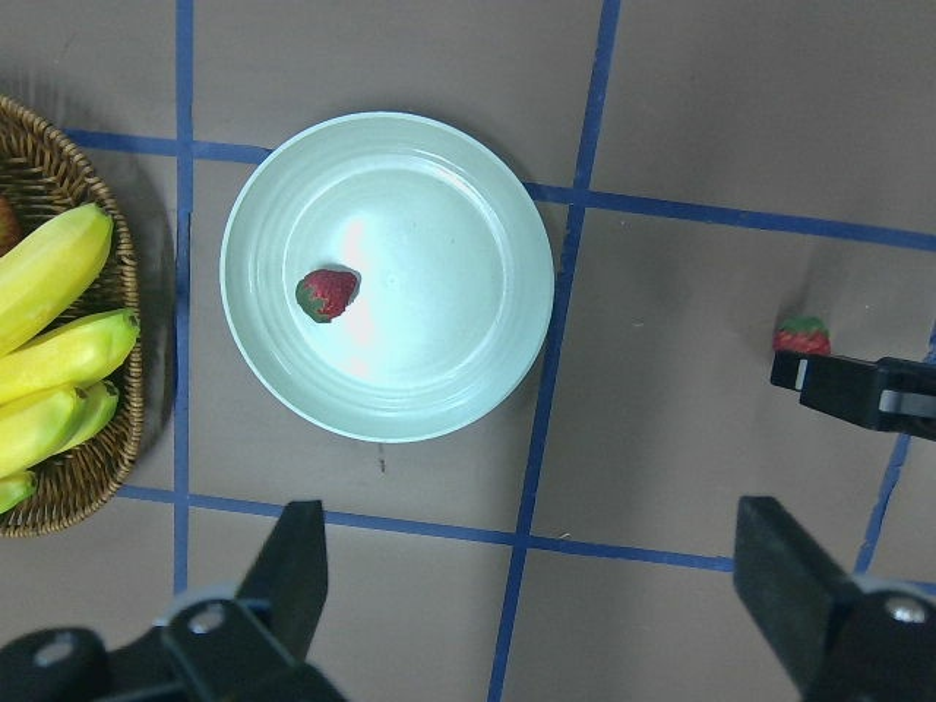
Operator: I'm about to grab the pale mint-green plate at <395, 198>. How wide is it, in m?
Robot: about 0.195 m
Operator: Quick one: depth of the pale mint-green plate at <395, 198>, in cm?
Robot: about 40.9 cm
